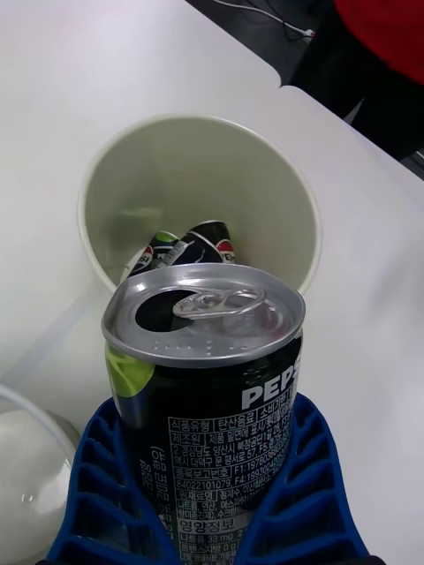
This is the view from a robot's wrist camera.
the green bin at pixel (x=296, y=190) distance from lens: 323 millimeters.
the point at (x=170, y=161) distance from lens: 349 millimeters.
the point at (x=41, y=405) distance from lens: 413 millimeters.
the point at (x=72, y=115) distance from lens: 547 millimeters.
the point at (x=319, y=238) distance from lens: 301 millimeters.
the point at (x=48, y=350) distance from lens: 437 millimeters.
